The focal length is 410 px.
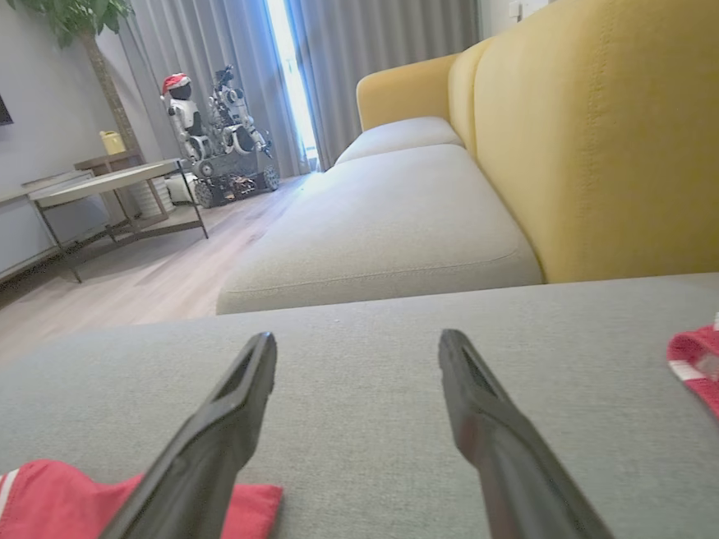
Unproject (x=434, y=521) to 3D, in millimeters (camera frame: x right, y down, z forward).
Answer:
(41, 137, 206)

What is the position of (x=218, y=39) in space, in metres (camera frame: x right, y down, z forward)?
(-1.212, -1.972, 3.631)

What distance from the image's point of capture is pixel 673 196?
1.629 feet

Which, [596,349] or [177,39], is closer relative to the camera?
[596,349]

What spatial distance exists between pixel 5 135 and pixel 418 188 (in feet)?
9.190

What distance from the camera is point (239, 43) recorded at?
143.19 inches

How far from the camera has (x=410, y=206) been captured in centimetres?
86.3

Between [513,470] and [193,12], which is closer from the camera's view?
[513,470]

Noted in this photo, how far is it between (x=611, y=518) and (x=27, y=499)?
35.7cm

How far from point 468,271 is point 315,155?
356.2cm

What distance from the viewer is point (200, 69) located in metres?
3.724

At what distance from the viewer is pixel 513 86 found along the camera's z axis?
0.837 m

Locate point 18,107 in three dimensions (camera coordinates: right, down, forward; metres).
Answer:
(-2.174, -1.038, 2.569)

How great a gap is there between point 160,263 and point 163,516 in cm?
237.3

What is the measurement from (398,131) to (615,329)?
216.5cm

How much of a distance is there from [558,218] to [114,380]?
1.973 ft

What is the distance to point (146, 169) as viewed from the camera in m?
2.254

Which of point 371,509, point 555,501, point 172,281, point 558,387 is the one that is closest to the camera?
point 555,501

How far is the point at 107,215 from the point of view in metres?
2.773

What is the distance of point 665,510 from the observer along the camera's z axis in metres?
0.190

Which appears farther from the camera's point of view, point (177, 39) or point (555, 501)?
point (177, 39)

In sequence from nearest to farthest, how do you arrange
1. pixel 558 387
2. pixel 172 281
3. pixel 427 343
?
pixel 558 387, pixel 427 343, pixel 172 281

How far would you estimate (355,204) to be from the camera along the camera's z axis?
970 millimetres
